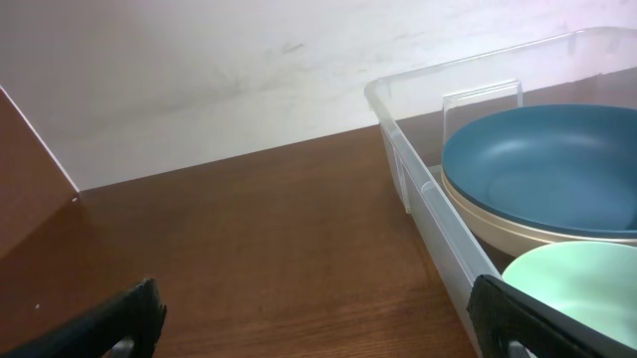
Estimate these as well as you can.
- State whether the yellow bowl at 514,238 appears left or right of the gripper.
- From what I can see, right.
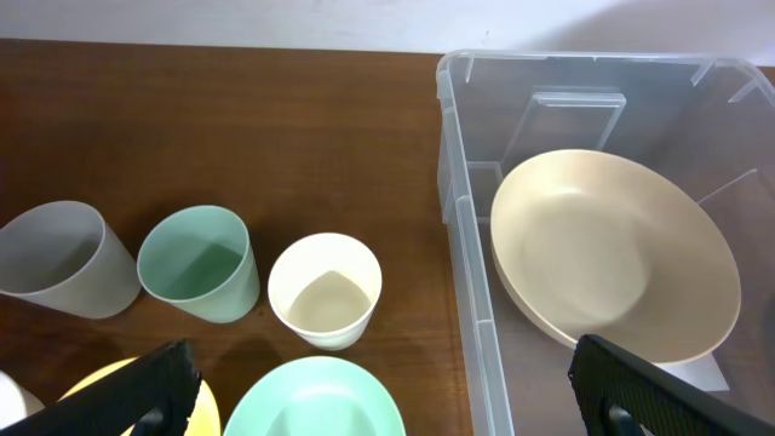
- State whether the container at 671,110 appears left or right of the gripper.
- From what I can see, right.
